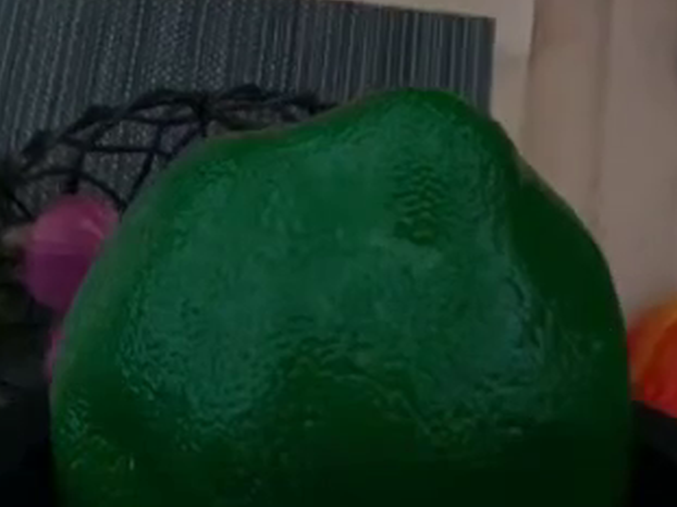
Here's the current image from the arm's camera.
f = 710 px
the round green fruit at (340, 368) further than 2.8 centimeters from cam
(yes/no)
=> yes
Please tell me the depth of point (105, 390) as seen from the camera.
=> 6.6 centimeters
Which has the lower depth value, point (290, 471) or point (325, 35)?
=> point (290, 471)
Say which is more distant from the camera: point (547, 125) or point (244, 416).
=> point (547, 125)
